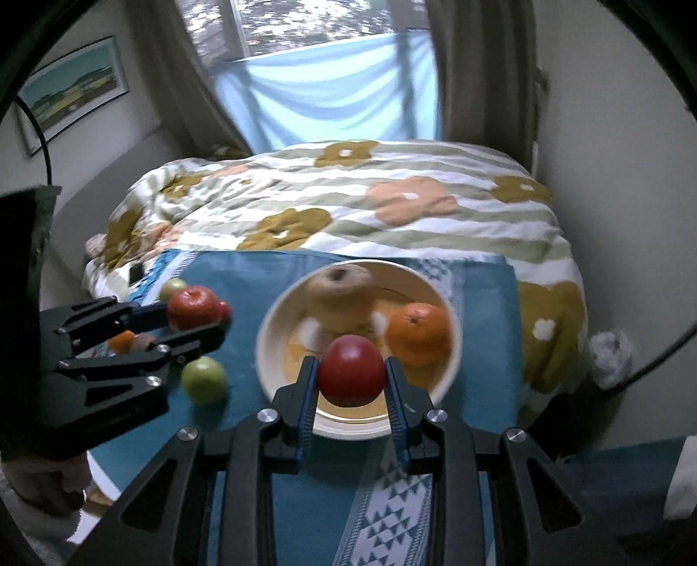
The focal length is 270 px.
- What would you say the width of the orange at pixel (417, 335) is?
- The real-world width of the orange at pixel (417, 335) is close to 5.8cm.
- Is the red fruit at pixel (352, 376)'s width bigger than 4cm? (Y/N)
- N
